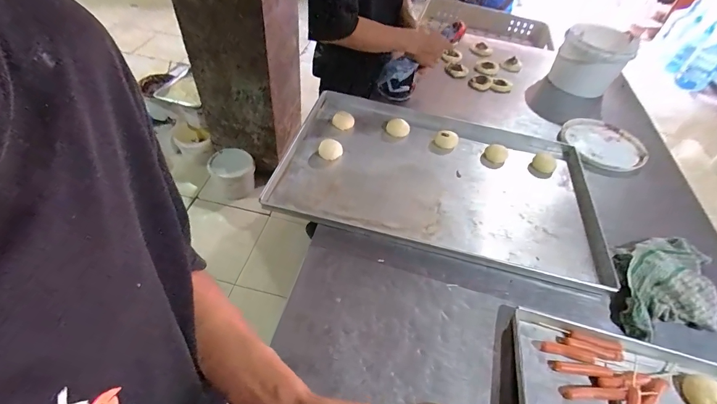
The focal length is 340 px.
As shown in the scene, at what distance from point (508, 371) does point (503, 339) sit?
52 millimetres

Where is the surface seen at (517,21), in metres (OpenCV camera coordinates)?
(0.800, -0.906, 1.726)

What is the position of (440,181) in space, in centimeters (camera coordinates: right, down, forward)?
(19.9, -4.9, 83.2)

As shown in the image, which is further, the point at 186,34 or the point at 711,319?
the point at 186,34

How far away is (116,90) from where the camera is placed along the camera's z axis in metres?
0.206

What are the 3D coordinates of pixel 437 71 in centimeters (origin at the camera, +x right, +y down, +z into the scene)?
(27.4, -45.1, 118.4)

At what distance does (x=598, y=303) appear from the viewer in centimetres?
65.8

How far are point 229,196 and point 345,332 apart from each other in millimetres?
1471

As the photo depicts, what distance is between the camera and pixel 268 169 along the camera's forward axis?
1898 millimetres

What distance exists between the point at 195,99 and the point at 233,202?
55.7 centimetres

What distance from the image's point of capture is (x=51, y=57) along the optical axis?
17.1 centimetres

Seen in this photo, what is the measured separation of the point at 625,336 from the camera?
60.7 centimetres

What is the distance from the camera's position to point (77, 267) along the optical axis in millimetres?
177

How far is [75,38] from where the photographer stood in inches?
7.27

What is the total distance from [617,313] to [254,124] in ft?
5.217

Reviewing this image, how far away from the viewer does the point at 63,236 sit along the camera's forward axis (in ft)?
0.558

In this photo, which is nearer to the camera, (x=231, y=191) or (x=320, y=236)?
(x=320, y=236)

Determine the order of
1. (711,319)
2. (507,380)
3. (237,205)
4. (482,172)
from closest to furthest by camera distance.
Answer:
(507,380), (711,319), (482,172), (237,205)

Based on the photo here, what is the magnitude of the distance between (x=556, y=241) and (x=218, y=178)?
5.362 ft

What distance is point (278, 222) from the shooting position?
1.747m

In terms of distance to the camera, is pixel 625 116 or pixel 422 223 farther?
pixel 625 116

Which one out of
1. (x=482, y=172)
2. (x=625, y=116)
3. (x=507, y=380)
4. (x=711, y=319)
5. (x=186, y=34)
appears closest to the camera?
(x=507, y=380)

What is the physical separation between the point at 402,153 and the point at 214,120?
130.0 cm
